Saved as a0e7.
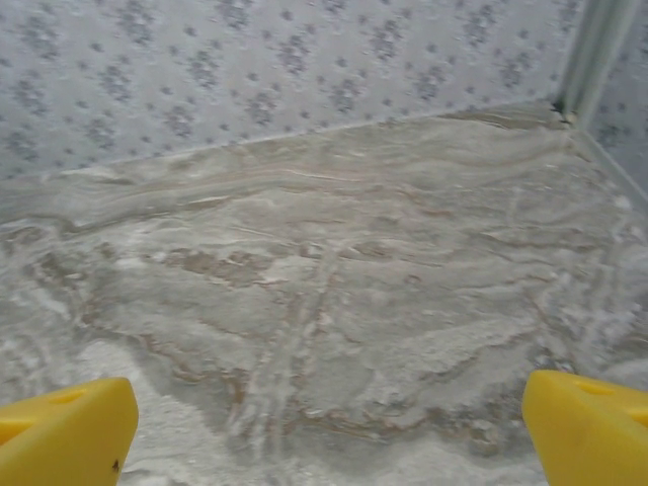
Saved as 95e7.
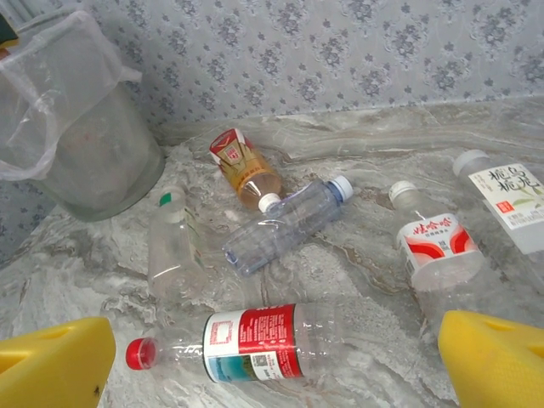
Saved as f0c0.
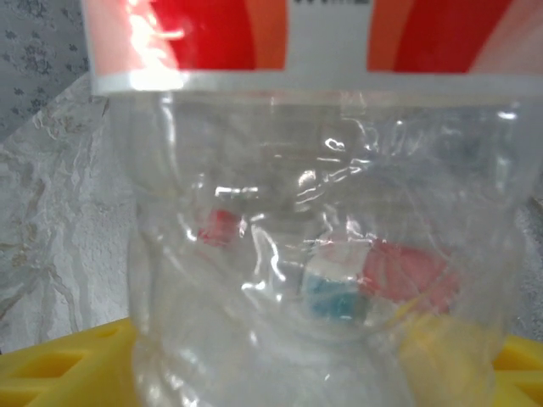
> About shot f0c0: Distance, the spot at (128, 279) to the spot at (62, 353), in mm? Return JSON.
{"value_mm": 268}
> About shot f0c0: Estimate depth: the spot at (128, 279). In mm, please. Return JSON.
{"value_mm": 319}
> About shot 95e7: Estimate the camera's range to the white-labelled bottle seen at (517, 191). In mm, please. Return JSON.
{"value_mm": 328}
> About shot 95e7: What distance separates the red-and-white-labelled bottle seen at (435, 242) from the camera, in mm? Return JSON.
{"value_mm": 309}
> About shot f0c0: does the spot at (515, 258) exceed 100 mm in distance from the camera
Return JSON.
{"value": true}
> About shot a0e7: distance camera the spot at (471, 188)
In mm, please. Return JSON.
{"value_mm": 434}
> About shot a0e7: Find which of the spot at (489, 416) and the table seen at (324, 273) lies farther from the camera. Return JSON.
{"value": "table seen at (324, 273)"}
